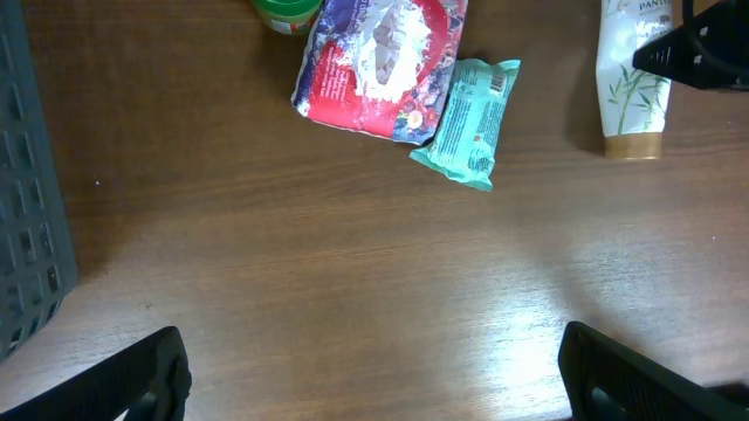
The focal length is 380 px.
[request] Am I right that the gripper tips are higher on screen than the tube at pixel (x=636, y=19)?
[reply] no
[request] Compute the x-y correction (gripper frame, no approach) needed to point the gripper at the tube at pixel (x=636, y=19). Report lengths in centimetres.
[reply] right: 24.5cm / up: 7.9cm
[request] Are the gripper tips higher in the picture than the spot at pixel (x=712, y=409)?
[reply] yes
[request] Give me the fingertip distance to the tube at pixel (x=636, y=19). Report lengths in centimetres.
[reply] 41.8cm
